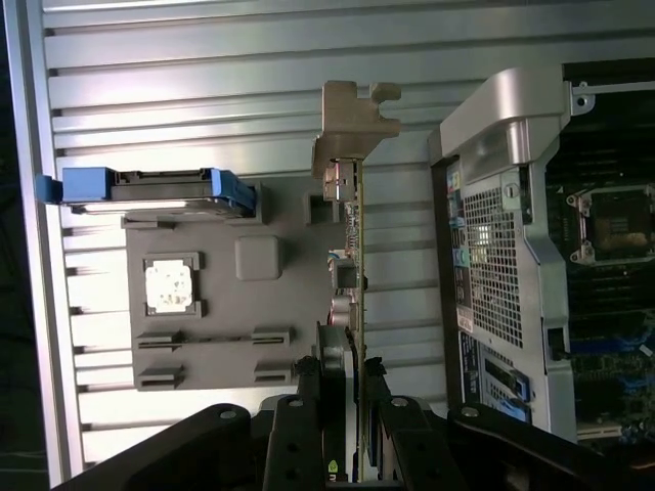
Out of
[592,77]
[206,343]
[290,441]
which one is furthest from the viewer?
[206,343]

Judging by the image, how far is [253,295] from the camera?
399mm

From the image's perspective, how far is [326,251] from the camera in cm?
40.1

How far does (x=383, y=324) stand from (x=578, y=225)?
0.21 meters

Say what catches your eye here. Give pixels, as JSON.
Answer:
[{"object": "thin dark gpu", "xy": [358, 296]}]

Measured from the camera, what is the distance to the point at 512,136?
9.79 inches

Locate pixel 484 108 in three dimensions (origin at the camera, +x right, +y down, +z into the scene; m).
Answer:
(0.103, -0.092, 0.260)

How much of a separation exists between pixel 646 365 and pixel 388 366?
0.837ft

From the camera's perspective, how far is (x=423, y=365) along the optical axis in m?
0.41

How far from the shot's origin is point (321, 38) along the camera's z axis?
40.1 centimetres

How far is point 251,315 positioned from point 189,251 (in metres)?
0.09

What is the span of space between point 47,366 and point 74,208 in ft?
0.78

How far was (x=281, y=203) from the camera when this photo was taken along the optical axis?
0.40 metres

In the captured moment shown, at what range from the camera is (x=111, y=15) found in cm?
39.9

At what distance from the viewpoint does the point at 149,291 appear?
0.38 m

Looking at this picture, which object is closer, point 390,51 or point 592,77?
point 592,77

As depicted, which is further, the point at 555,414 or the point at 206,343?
the point at 206,343

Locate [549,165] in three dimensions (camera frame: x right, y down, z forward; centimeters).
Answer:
(21.6, -8.3, 38.7)
